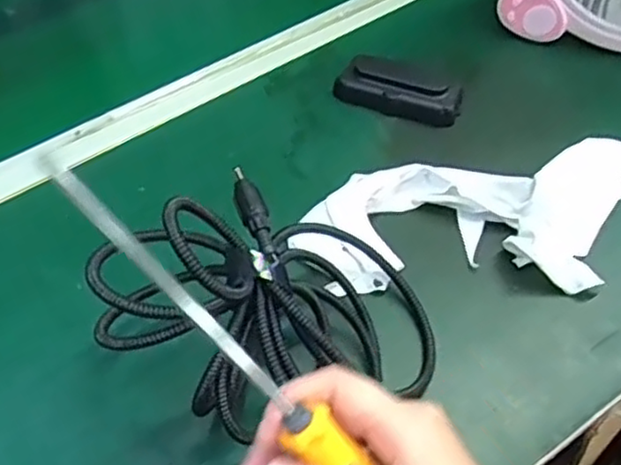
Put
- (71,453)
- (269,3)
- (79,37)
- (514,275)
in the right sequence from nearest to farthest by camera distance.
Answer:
(71,453)
(514,275)
(269,3)
(79,37)

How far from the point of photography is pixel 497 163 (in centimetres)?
59.0

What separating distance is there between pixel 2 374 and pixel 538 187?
40.2 centimetres

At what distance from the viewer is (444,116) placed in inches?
23.06

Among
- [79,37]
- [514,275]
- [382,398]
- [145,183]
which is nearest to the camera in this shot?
[382,398]

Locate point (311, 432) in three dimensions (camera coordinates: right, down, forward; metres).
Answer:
(0.000, 0.083, 0.284)

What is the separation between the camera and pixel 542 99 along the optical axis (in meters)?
0.601

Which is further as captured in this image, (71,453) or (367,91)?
(367,91)

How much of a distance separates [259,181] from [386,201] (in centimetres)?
10.3

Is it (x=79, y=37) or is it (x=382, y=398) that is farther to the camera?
(x=79, y=37)

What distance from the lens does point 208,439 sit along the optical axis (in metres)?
0.431

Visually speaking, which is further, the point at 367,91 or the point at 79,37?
the point at 79,37

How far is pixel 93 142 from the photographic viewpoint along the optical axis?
563mm

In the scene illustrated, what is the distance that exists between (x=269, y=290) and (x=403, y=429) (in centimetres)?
13.0

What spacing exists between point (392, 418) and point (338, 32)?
17.90 inches

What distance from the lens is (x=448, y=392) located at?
0.455m

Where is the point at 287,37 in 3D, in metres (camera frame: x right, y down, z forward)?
(-0.023, -0.191, 0.674)

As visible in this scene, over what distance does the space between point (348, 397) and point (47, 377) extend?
0.257 metres

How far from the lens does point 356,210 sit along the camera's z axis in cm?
52.6

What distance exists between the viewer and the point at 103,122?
0.597 metres

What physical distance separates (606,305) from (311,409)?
11.08 inches

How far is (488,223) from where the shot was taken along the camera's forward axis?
527mm

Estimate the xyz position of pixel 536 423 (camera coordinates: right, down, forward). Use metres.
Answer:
(0.141, 0.120, 0.441)
